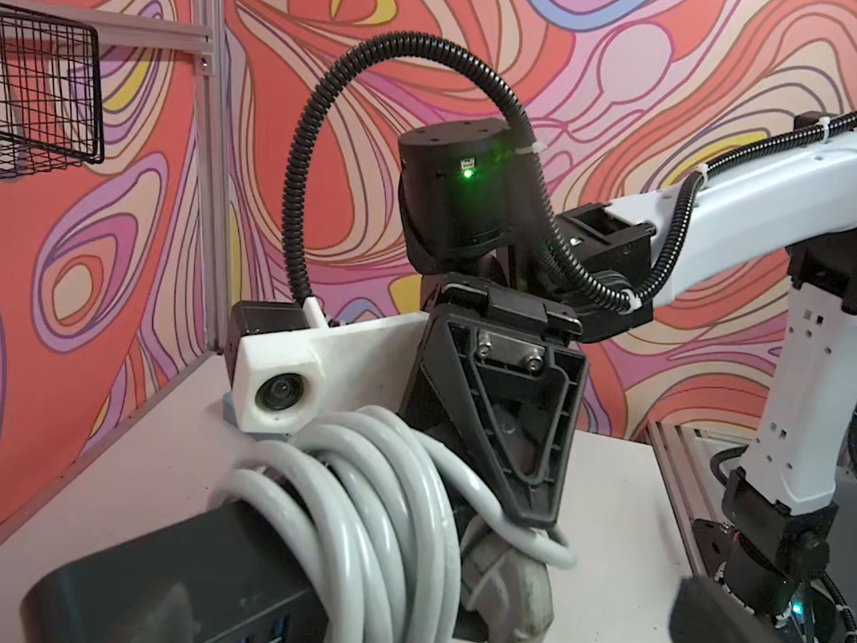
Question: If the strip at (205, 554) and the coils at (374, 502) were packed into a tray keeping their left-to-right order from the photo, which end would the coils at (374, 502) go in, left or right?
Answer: Right.

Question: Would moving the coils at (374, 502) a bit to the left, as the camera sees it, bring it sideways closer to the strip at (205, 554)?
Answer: Yes.

